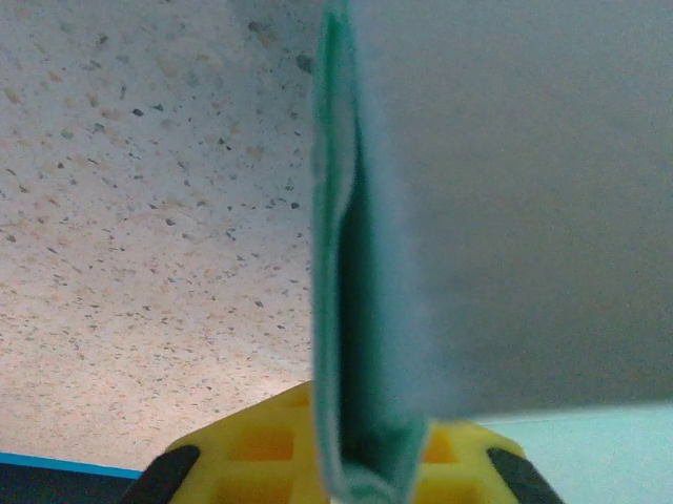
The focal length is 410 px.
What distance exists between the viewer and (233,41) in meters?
0.083

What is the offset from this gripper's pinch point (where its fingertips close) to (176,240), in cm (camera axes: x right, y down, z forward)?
(-5.2, -3.8, 3.6)

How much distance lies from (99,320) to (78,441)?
0.195 m

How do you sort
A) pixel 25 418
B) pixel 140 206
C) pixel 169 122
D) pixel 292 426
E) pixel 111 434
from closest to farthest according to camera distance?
pixel 292 426, pixel 169 122, pixel 140 206, pixel 25 418, pixel 111 434

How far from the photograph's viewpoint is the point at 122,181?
0.110 metres

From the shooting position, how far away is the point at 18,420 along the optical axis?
0.260 m

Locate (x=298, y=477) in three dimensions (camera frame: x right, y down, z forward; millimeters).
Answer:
(-5, 31, 57)

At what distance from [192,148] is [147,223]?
0.034 m

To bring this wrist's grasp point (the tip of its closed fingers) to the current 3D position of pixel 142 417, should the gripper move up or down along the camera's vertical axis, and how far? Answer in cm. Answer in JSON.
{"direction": "down", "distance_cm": 7.1}

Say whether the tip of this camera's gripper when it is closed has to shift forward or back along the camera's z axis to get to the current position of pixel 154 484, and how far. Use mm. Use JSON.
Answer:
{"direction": "back", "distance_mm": 39}

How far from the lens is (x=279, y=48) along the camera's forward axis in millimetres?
84

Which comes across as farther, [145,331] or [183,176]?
[145,331]

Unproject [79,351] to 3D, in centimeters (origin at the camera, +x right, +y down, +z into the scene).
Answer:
(-11.9, 4.6, 18.7)

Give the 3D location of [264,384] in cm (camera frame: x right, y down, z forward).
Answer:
(-3.8, 7.1, 21.8)

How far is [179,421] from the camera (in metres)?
0.264

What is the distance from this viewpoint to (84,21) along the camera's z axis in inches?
3.12

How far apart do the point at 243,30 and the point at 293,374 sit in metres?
0.166

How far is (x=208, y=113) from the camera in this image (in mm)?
95

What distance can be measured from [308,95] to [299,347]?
0.122 meters

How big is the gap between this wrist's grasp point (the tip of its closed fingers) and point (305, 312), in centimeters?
7.2

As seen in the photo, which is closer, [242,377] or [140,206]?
[140,206]

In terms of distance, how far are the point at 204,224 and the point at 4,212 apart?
0.058 metres

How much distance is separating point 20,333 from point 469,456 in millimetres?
193

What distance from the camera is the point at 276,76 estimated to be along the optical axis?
88mm

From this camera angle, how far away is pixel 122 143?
101 mm

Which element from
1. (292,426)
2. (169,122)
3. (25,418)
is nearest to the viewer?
(292,426)

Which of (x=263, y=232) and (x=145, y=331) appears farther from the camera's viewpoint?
(x=145, y=331)
